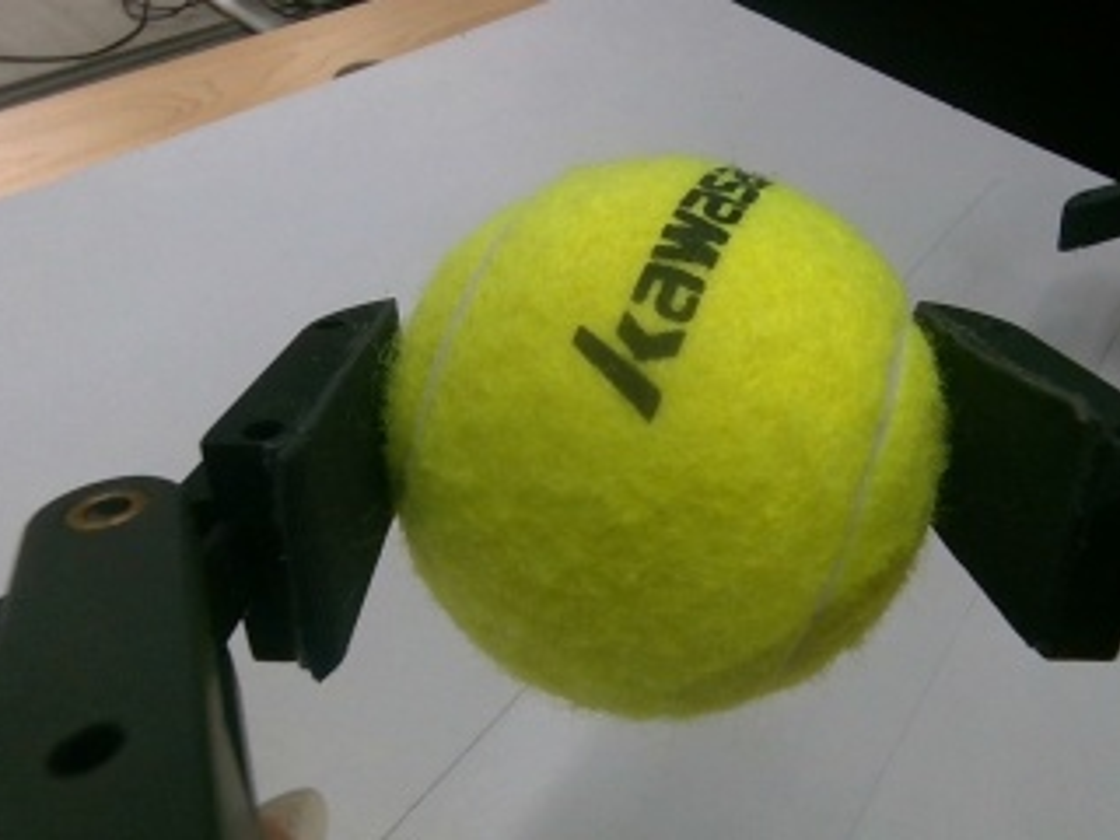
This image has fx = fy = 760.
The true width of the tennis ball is 6.7 cm.
